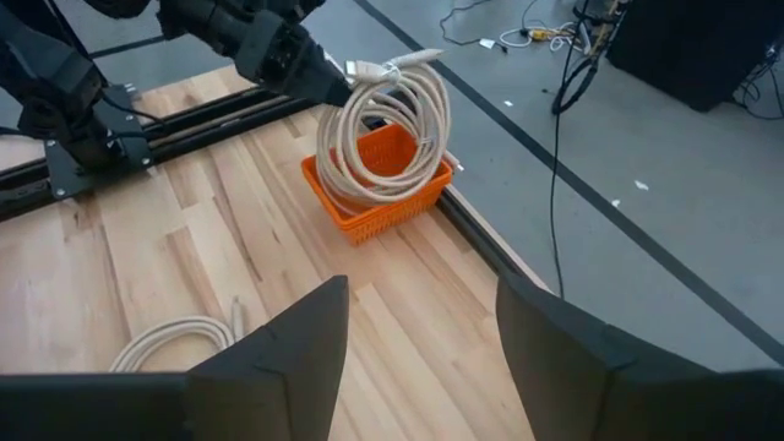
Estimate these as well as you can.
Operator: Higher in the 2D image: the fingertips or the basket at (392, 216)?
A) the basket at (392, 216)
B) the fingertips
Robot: A
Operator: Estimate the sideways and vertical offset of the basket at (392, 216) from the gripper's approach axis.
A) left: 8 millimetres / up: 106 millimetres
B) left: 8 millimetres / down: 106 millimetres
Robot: B
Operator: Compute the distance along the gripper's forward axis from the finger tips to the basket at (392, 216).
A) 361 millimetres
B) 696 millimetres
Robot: A
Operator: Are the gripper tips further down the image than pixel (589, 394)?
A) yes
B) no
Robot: B
